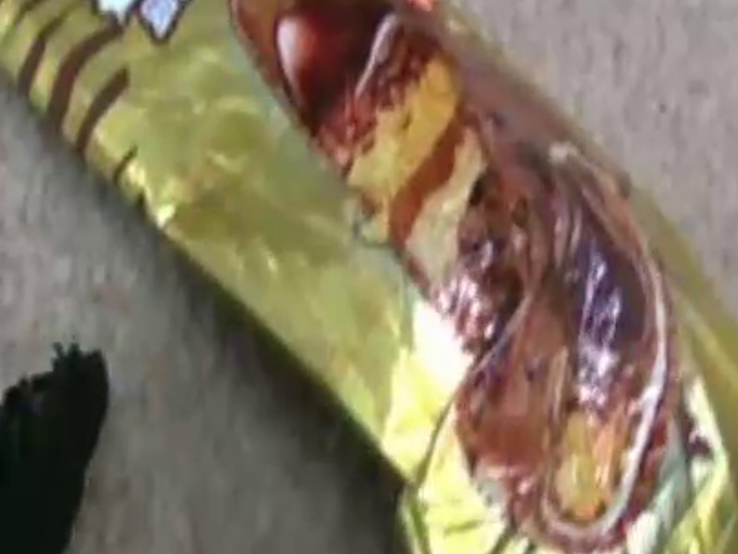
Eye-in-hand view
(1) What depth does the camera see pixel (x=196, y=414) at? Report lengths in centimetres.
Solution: 12.9 centimeters
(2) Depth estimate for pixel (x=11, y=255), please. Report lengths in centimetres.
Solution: 13.6 centimeters
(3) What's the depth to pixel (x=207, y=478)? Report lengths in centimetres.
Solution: 12.5 centimeters
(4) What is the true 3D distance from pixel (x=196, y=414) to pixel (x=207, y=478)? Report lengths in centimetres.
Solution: 0.8 centimeters
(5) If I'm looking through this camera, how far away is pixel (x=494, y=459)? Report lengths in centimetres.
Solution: 11.6 centimeters
